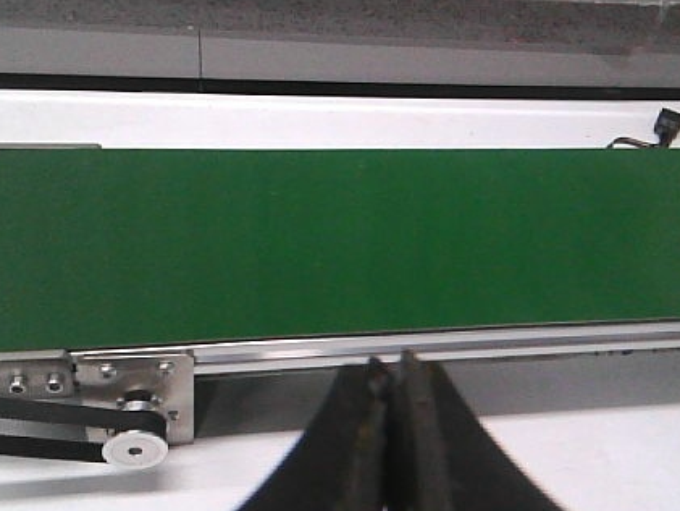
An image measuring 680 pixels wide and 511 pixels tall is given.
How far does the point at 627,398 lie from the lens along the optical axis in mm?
449

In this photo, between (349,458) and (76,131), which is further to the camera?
(76,131)

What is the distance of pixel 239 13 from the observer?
0.60 metres

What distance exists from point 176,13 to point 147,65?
5.9 cm

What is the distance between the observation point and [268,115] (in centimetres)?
63.2

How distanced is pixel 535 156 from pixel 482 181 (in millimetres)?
49

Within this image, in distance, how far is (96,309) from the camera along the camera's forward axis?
1.230 ft

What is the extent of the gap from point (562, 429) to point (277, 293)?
176mm

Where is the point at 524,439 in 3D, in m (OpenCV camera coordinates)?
(0.099, 0.099, 0.425)

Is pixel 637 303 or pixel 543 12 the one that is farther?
pixel 543 12

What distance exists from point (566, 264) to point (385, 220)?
10.1cm

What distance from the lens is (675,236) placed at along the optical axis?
44.6cm

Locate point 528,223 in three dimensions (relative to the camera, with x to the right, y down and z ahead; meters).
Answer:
(0.108, -0.018, 0.445)

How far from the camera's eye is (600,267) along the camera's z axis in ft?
1.39

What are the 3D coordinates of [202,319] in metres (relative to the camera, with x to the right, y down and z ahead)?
(-0.064, 0.030, 0.375)

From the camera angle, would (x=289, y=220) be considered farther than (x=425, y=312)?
Yes

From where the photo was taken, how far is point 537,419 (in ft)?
1.43

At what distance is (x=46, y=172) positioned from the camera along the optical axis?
0.44 meters

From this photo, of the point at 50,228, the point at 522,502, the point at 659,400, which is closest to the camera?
the point at 522,502

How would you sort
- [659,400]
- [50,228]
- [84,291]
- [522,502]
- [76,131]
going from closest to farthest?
[522,502] < [84,291] < [50,228] < [659,400] < [76,131]

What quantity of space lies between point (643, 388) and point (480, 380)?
0.10 metres

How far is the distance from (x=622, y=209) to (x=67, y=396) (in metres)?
0.32

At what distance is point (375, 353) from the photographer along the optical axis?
0.38 m
